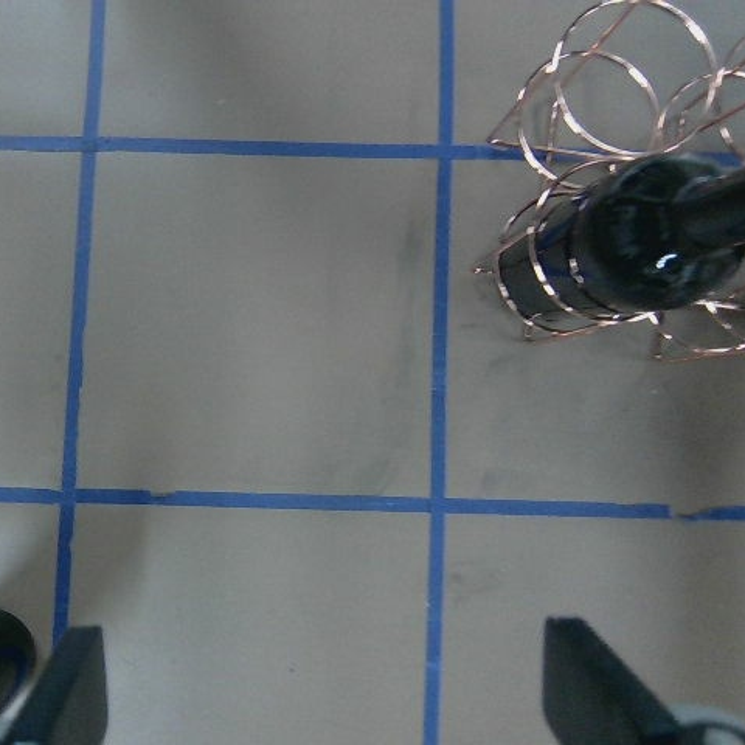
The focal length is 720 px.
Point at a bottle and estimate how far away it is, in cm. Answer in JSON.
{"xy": [651, 239], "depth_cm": 30.1}
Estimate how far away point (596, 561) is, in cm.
47.2
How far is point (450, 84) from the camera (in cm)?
49.2
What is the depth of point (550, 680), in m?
0.143
